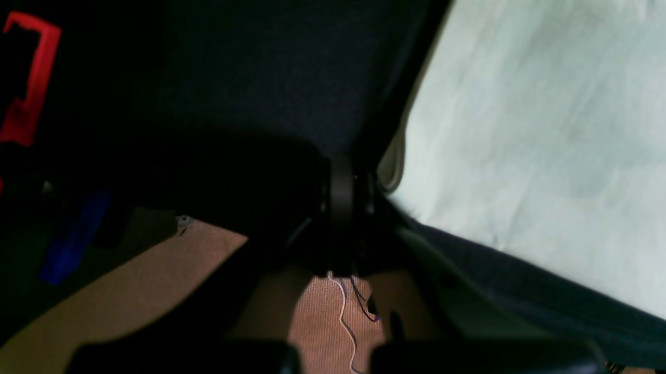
[request] Estimate the distance between the camera and the spot at pixel (527,205). Give it in millimeters.
[reply] ~124 mm
[request] i need the depth for the spot at pixel (611,249)
Give it in millimeters.
[reply] ~128 mm
[request] Check whether the distance from the camera to the spot at pixel (561,92) is below 160 mm. Yes or no?
[reply] yes
[request] What's the distance between the spot at pixel (166,17) and the spot at pixel (322,71), in millimeters?
[reply] ~66 mm
[request] Could you estimate how far the spot at pixel (303,23) is from the camera, in millimeters?
[reply] ~110 mm
[request] Where along the depth axis is the spot at pixel (322,71), counting from the camera, in millimeters?
[reply] ~114 mm
